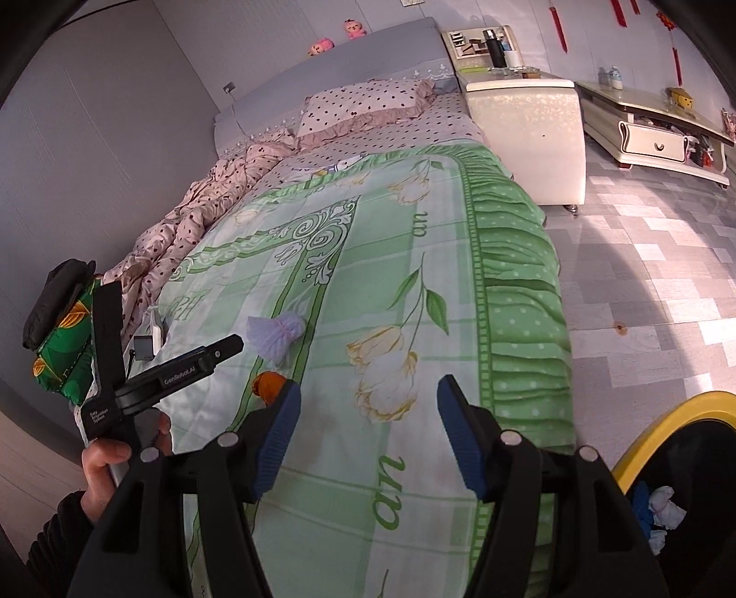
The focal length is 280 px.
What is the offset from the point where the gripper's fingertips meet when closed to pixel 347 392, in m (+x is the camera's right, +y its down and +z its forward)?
(-0.023, 0.046, 0.159)

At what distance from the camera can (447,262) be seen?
33.3 cm

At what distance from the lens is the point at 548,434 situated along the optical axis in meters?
0.188

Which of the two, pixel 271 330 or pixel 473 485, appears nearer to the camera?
pixel 473 485

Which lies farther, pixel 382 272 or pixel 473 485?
pixel 382 272

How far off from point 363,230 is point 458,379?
32.2 cm

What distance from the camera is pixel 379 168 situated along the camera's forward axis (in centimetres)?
62.4

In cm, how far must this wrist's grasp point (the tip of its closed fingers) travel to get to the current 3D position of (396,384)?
14.4

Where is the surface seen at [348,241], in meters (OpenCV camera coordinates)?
(-0.033, -0.124, 0.479)

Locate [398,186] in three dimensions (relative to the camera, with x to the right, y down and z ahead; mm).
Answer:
(60, -249, 512)

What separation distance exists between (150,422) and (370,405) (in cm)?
21.0

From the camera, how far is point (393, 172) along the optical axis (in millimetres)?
568

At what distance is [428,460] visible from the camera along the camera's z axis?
20.6 cm

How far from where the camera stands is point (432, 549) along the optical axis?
15.3cm

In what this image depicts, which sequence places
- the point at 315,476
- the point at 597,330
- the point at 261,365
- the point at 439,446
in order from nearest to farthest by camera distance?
1. the point at 439,446
2. the point at 315,476
3. the point at 261,365
4. the point at 597,330

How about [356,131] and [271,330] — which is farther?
[356,131]

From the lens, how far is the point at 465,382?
239 mm

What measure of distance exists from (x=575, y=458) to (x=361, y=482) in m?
0.195

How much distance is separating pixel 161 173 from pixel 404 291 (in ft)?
7.387

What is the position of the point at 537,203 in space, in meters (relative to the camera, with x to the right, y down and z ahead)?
(0.744, -0.486, 1.015)

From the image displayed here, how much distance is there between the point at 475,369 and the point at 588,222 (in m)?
1.181

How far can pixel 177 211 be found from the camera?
147.4 centimetres

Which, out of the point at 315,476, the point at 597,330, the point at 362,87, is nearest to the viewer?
the point at 315,476

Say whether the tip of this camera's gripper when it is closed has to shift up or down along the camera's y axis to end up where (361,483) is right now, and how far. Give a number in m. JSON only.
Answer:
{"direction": "down", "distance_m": 0.109}

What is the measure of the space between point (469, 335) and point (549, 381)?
0.306ft

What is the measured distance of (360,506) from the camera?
198mm

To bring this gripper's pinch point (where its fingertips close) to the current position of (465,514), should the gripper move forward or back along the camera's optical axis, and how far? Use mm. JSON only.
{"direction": "forward", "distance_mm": 36}
